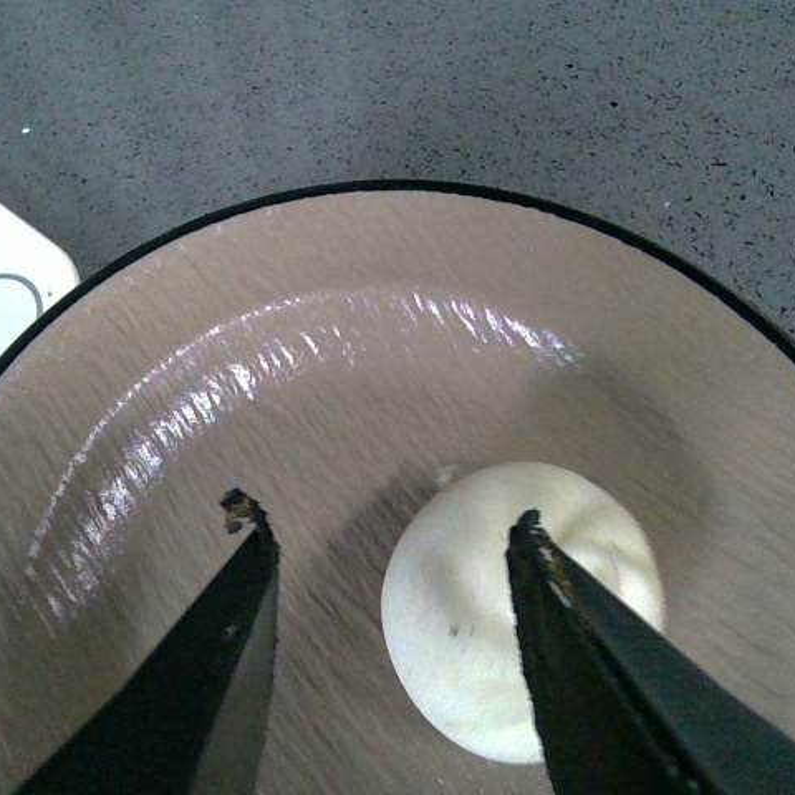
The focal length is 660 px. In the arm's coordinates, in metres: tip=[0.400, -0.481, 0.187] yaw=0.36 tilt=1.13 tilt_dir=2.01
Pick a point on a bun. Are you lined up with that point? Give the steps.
Bun: pixel (461, 636)
Going straight down, the gripper lands at: (398, 625)
Error right in the image: about 0.013 m
Error up in the image: about -0.004 m
Image right, in the arm's axes = (cos(yaw), sin(yaw)) = (cos(0.36), sin(0.36)) = (0.936, 0.352)
Image up, in the arm's axes = (-sin(yaw), cos(yaw)) = (-0.352, 0.936)
Move = error right * image right + error up * image up = 0.013 * (0.936, 0.352) + (-0.004) * (-0.352, 0.936) = (0.014, 0.001) m
Target = tip + move = (0.400, -0.481) + (0.014, 0.001) = (0.414, -0.480) m
Distance to move = sqrt(0.014^2 + 0.001^2) = 0.014 m
Lined up (within 0.02 m)? 0.014 < 0.02, so yes
